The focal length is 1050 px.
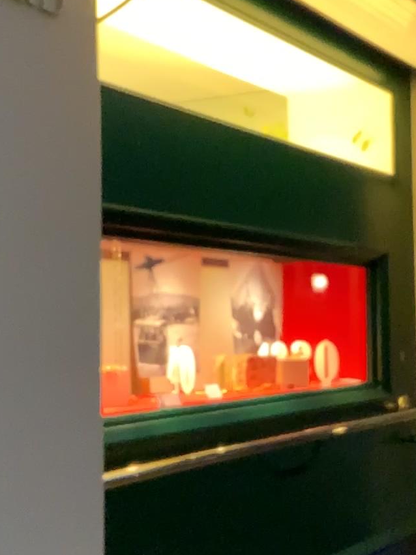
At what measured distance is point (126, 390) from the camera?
4015mm

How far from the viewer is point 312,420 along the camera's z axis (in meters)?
4.76

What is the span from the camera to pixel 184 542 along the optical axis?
151 inches

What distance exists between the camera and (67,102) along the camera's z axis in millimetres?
2830

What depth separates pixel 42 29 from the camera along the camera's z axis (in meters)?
2.76

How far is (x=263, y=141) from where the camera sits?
4405mm

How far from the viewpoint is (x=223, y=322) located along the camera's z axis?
484cm

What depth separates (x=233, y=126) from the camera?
4.19 metres
